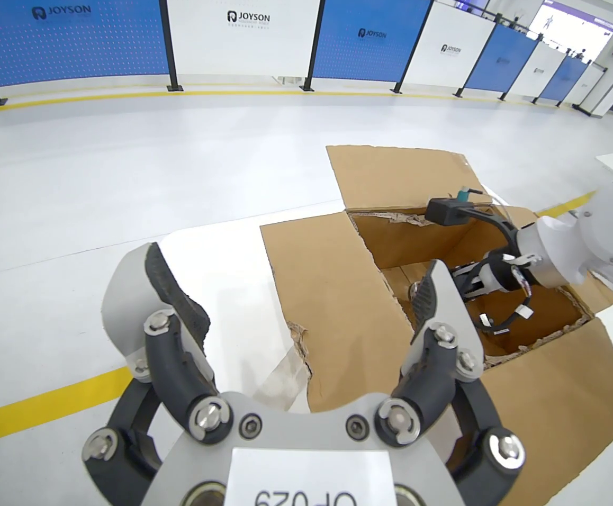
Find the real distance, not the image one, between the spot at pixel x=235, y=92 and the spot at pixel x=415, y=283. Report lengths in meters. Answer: 2.755 meters
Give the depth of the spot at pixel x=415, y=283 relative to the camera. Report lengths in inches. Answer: 19.4 inches
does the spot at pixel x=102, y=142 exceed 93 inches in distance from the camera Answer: Nope
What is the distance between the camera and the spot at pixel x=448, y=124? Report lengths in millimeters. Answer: 2930 millimeters
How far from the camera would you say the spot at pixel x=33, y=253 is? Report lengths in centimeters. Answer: 106.2 centimeters
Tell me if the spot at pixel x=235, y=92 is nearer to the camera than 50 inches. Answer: Nope
